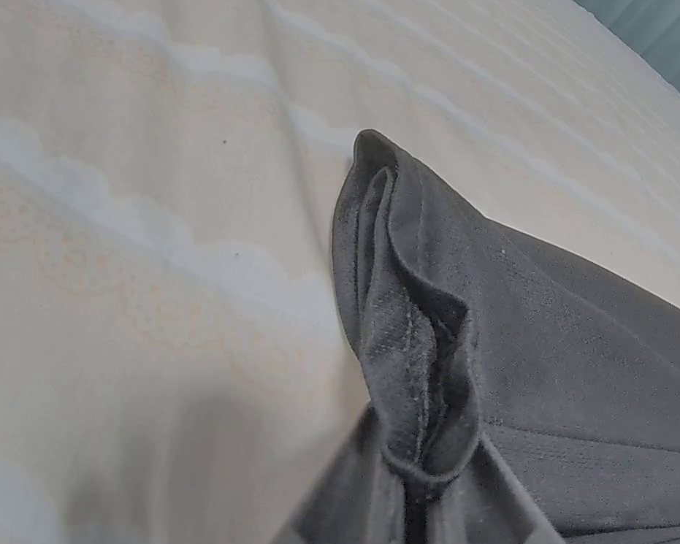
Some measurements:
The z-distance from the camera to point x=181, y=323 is 10.2 cm.
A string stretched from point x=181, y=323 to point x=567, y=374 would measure 13.1 cm.
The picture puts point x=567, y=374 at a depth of 12.6 cm.
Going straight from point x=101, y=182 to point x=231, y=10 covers 11.9 cm.
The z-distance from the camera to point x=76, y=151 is 10.7 cm.
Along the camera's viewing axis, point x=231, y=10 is 16.4 cm out.
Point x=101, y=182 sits 10.7 cm from the camera.
